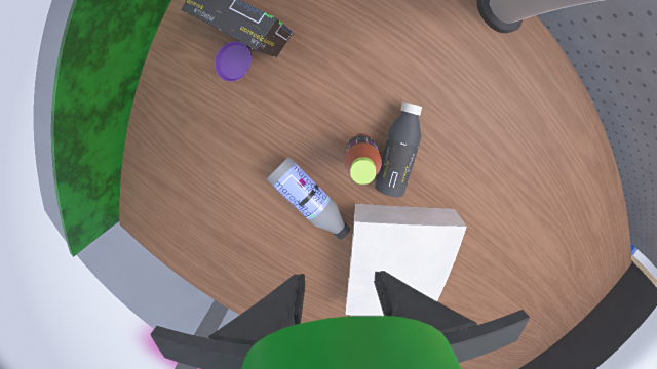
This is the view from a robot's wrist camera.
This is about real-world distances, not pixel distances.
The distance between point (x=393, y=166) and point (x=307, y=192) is 14 centimeters.
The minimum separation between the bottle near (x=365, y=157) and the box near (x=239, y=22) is 18 centimeters.
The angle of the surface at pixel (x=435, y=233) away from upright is 90 degrees.
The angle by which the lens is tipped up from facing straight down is 23 degrees.
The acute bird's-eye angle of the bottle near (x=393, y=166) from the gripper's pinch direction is 78 degrees.
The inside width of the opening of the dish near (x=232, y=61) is 7 centimeters.
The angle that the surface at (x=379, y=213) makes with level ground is 90 degrees.
